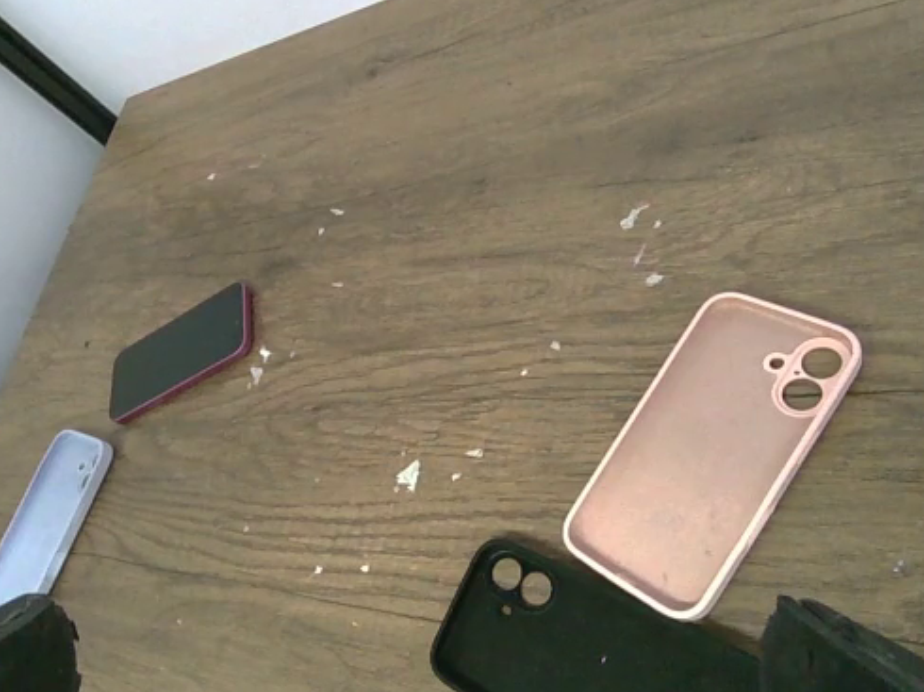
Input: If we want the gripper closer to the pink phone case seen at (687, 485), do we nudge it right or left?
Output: right
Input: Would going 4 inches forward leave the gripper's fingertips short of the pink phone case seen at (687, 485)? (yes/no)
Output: yes
